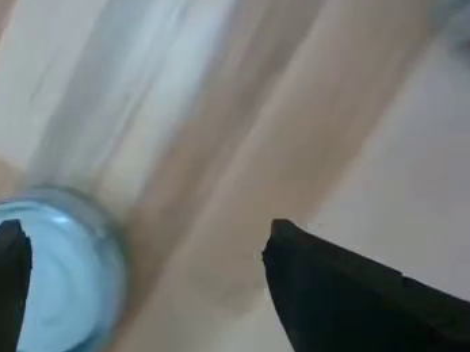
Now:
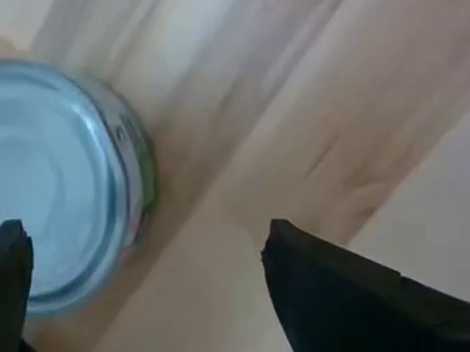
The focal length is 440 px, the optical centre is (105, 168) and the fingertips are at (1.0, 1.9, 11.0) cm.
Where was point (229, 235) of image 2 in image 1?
[187, 297]
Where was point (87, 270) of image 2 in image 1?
[83, 339]
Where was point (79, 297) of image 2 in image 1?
out of view
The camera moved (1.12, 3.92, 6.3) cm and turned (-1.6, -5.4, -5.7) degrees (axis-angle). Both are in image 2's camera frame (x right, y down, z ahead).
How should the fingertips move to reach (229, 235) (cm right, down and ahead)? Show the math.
Same point in image 1: (187, 297)
Lens distortion: small
Corrected for the turn = (187, 297) rotated by (1.6, 5.4, 5.7) degrees = (217, 296)
Disparity in y = 296 - 235 = 61 px
Pixels from centre = 296 - 168 = 128 px
Depth = (focal length · move down - pixels from centre · move ahead) / disparity = (440 · 3.92 - 128 · 6.3) / 61 = (1724.8 - 806.4) / 61 = 918.4 / 61 = 15.1 cm
Right of the camera = (x - centre x) · depth / focal length = (229 - 105) · 15.1 / 440 = 4.3 cm
Down from the camera = (y - centre y) · depth / focal length = (235 - 168) · 15.1 / 440 = 2.3 cm
From the fingertips = (right, down, depth) - fingertips = (4.3, 2.3, 15.1) - (1.0, 1.9, 11.0) = (3.3, 0.4, 4.1) cm
Between the fingers? no
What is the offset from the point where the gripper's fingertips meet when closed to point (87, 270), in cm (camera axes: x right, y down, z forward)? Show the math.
Same point in image 1: (83, 339)
Lens distortion: small
Corrected for the turn = (83, 339) rotated by (1.6, 5.4, 5.7) degrees = (108, 324)
Disparity in y = 324 - 270 = 54 px
Pixels from centre = 324 - 168 = 156 px
Depth = (focal length · move down - pixels from centre · move ahead) / disparity = (440 · 3.92 - 156 · 6.3) / 54 = (1724.8 - 982.8) / 54 = 742 / 54 = 13.7 cm
Right of the camera = (x - centre x) · depth / focal length = (87 - 105) · 13.7 / 440 = -0.6 cm
Down from the camera = (y - centre y) · depth / focal length = (270 - 168) · 13.7 / 440 = 3.2 cm
From the fingertips = (right, down, depth) - fingertips = (-0.6, 3.2, 13.7) - (1.0, 1.9, 11.0) = (-1.6, 1.3, 2.7) cm
Between the fingers? no
